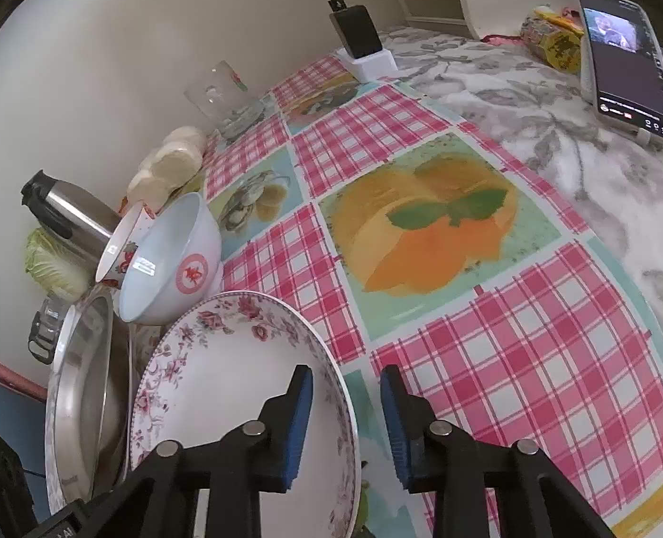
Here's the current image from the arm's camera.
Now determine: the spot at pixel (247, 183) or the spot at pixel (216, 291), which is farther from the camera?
The spot at pixel (247, 183).

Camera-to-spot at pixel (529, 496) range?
About 0.038 m.

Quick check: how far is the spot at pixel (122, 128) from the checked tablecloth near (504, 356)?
About 0.737 m.

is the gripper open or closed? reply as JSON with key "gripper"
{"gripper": "open"}

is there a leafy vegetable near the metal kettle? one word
Yes

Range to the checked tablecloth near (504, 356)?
About 0.103 m.

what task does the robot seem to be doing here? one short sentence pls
It seems to be handling the dishes, with the gripper at a floral-rimmed plate.

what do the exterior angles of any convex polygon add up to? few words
360 degrees

